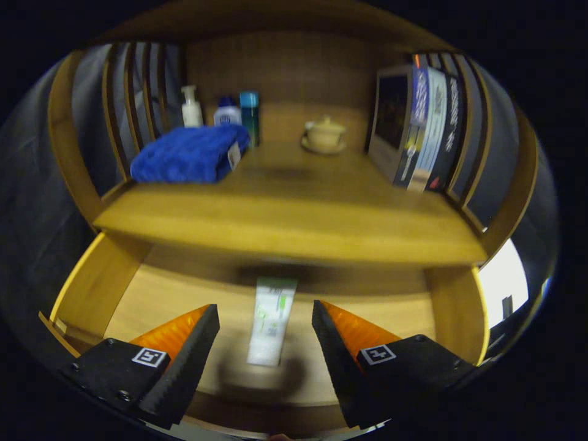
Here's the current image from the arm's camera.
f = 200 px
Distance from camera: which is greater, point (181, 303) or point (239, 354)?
point (181, 303)
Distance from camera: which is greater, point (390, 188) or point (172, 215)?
point (390, 188)
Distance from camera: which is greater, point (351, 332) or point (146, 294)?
point (146, 294)
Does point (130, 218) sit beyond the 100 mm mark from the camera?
Yes
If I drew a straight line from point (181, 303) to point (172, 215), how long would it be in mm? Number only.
140
